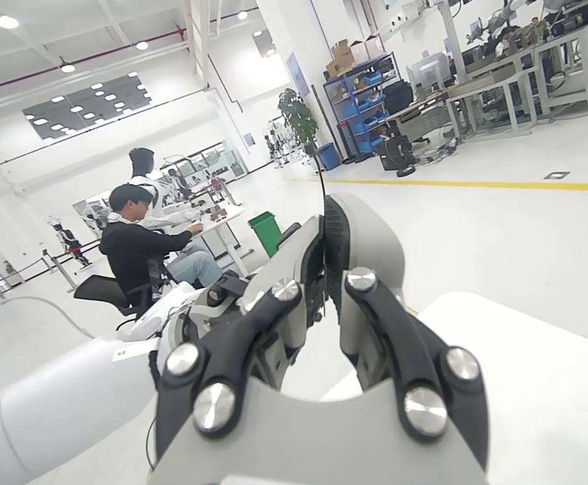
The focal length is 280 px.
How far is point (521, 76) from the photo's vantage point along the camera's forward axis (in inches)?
106.01

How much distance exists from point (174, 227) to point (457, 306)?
99.40 inches

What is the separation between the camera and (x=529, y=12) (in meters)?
2.804

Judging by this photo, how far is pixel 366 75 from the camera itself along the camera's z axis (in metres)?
4.425

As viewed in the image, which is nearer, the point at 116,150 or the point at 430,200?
the point at 430,200

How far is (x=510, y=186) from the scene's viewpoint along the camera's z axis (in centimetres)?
198.7

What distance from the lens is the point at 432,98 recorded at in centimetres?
335.6

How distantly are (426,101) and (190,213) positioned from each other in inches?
129.08

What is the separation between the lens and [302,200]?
4385 millimetres

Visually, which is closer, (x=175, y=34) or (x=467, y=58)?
(x=467, y=58)

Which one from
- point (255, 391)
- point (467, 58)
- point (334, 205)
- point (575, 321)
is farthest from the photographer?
point (467, 58)

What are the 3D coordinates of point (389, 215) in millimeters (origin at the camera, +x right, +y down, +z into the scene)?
(936, -278, 2591)

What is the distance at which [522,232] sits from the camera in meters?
1.523

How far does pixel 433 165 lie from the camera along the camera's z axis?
320.4cm

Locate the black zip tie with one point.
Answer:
(322, 179)

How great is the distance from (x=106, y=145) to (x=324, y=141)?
15.744ft

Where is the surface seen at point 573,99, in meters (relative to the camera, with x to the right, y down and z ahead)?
(2.916, -1.483, 2.442)

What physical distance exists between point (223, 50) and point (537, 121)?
6489 mm
